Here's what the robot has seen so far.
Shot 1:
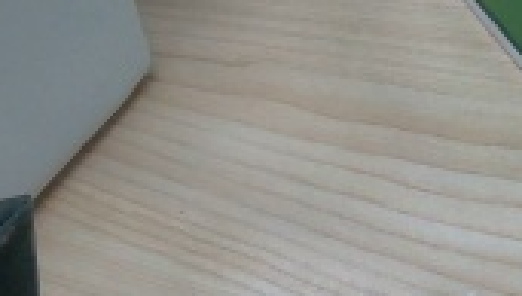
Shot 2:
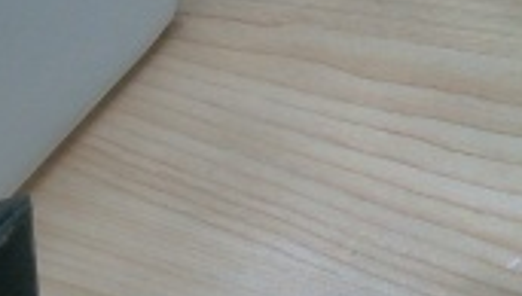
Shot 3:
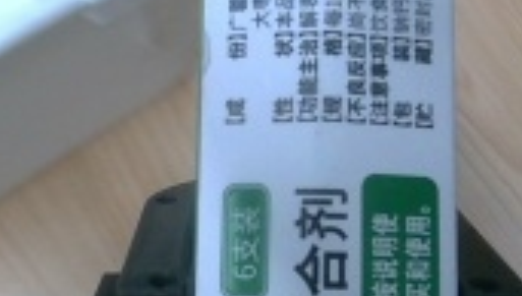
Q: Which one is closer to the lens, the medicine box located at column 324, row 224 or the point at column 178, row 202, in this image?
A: the medicine box located at column 324, row 224
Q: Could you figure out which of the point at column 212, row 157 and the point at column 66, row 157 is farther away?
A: the point at column 66, row 157
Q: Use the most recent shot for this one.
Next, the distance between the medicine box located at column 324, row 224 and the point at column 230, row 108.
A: 1.7 cm
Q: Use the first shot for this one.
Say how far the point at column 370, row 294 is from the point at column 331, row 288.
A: 1.0 cm
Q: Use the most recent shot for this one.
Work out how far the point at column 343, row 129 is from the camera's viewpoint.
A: 7.5 cm
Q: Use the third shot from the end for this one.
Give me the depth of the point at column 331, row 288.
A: 16.1 cm
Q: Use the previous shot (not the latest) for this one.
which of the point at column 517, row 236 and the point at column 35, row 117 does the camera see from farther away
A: the point at column 35, row 117
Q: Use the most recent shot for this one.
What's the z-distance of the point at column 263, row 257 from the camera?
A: 7.2 cm
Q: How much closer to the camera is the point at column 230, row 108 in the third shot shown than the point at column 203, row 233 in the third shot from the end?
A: 10.6 cm
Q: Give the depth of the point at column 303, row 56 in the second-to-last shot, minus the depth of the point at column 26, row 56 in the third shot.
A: 2.9 cm
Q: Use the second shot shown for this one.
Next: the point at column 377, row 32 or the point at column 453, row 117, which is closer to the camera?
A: the point at column 453, row 117
